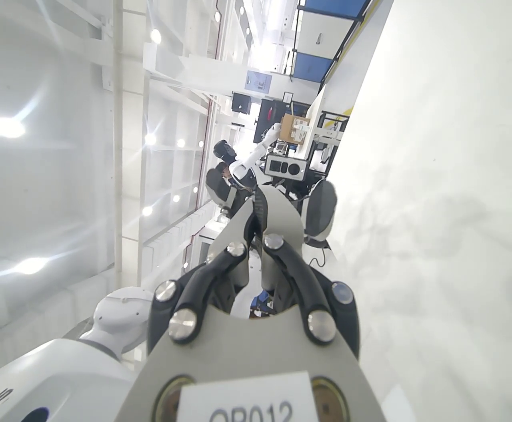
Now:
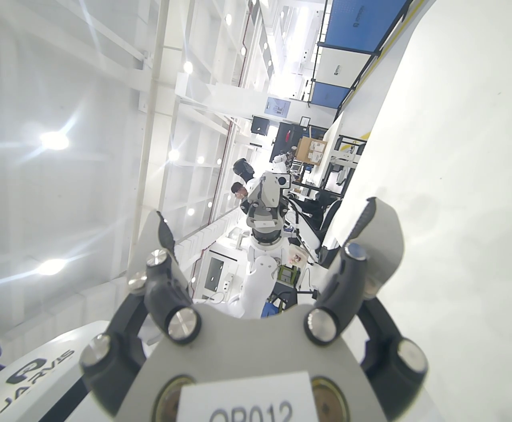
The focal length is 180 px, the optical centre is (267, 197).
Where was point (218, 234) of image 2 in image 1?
[206, 219]
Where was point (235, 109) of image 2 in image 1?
[212, 85]
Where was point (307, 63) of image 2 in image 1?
[287, 32]
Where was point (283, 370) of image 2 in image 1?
on the gripper
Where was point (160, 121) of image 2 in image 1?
[130, 101]
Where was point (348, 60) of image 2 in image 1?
[330, 27]
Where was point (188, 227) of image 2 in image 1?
[175, 214]
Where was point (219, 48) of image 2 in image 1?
[189, 12]
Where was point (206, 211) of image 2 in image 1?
[192, 197]
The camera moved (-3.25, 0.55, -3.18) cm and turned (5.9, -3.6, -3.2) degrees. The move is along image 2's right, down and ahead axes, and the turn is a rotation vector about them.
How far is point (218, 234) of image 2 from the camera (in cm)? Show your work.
In image 1: (206, 219)
Lens distortion: small
Without the rotation = (206, 219) rotated by (-5.9, 3.6, 3.2) degrees = (216, 234)
Disparity in x = 216 − 218 = -2 px, too small to triangulate
Depth by eye ≈ 561.6 cm
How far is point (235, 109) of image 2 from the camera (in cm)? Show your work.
In image 1: (212, 85)
Lens distortion: small
Without the rotation = (212, 85) rotated by (-5.9, 3.6, 3.2) degrees = (232, 108)
Disparity in x = 232 − 235 = -3 px, too small to triangulate
Depth by eye ≈ 392.8 cm
